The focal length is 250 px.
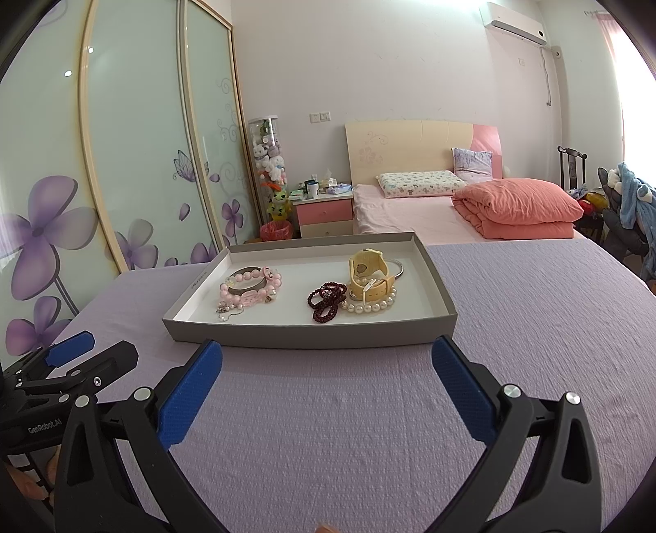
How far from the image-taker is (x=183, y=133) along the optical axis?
3.730 feet

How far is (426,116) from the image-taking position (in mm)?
1823

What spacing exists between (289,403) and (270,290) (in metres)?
0.165

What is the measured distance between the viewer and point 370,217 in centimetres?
143.1

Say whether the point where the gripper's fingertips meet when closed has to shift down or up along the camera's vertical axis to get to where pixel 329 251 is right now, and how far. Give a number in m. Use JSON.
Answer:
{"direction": "up", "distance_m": 0.060}

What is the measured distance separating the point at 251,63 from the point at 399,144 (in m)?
1.533

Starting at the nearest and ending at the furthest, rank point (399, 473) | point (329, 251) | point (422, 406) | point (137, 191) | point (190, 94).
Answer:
1. point (399, 473)
2. point (422, 406)
3. point (329, 251)
4. point (137, 191)
5. point (190, 94)

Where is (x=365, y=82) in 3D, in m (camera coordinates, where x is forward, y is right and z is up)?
(1.725, 0.326, 1.561)

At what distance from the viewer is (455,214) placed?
1.355 meters

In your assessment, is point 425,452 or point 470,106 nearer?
point 425,452

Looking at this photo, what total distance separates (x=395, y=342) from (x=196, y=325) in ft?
0.683

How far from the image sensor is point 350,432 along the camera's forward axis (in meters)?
0.161

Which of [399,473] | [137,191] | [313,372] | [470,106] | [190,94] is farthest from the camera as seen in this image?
[470,106]

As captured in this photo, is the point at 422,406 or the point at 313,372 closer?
the point at 422,406

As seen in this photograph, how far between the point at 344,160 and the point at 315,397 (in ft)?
7.041

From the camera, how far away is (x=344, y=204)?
1915 mm

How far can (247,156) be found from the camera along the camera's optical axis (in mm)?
2032

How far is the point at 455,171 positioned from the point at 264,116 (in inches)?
68.29

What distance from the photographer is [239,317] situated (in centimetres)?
29.9

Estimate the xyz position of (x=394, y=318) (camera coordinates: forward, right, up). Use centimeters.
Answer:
(26.7, 7.4, -5.7)

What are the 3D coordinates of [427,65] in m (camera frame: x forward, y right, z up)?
(1.583, 0.892, 1.775)

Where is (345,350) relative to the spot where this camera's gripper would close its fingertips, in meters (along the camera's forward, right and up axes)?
(0.109, 0.017, -0.046)

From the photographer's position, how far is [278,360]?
0.773 ft

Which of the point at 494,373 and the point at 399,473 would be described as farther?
the point at 494,373

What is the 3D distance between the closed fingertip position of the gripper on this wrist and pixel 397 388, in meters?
0.109

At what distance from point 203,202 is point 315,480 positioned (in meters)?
1.569

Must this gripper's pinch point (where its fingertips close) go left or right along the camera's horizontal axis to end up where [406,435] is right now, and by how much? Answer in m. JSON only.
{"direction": "right", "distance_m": 0.058}
